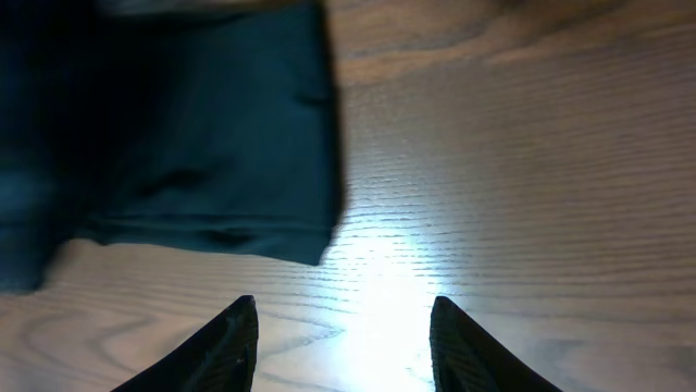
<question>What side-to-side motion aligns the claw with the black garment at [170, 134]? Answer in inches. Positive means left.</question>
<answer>5.5</answer>
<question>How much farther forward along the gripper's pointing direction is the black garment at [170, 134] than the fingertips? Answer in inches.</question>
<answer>7.8</answer>
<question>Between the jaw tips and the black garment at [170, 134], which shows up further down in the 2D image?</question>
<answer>the jaw tips</answer>
